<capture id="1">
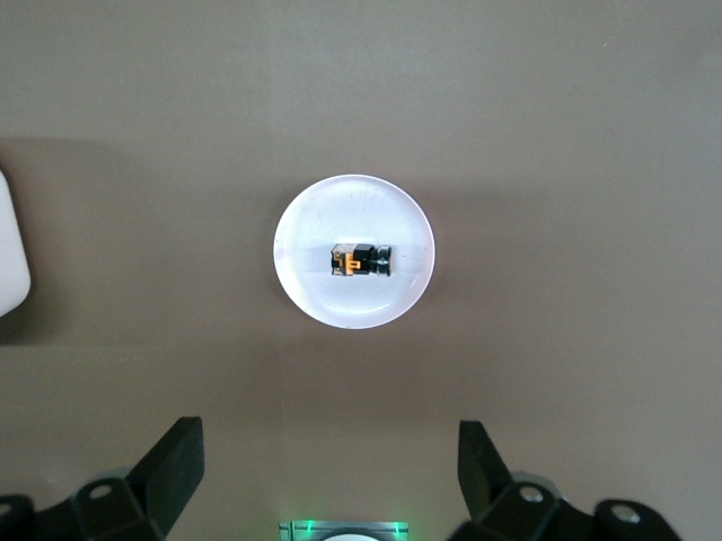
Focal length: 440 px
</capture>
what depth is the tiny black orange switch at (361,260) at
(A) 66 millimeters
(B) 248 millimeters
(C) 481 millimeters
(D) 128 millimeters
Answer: (C) 481 millimeters
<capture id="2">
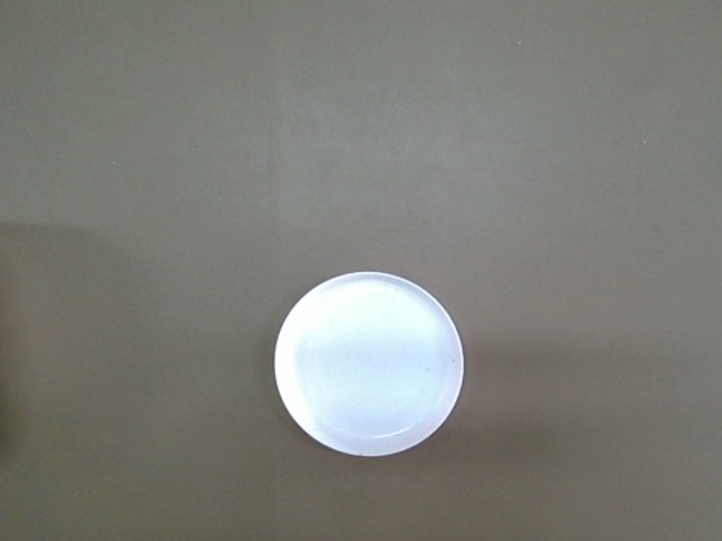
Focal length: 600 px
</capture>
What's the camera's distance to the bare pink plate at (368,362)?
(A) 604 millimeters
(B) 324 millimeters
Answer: (A) 604 millimeters
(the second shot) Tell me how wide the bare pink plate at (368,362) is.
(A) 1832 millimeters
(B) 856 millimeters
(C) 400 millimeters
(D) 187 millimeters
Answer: (D) 187 millimeters
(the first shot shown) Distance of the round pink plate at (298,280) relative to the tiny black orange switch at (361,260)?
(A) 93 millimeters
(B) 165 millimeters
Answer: (A) 93 millimeters
